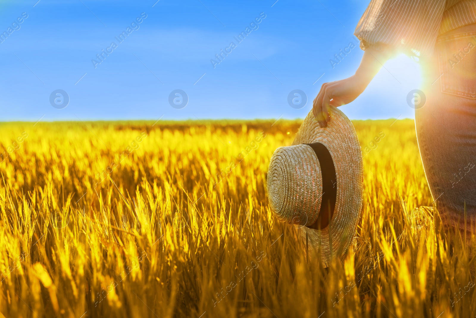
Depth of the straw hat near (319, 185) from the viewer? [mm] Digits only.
903
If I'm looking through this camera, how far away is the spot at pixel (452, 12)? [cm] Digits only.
84.5
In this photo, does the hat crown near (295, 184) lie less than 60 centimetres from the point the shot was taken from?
Nope
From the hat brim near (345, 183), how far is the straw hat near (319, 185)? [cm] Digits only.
5.5
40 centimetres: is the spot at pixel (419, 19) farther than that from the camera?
Yep
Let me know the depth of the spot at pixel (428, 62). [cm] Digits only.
86.5
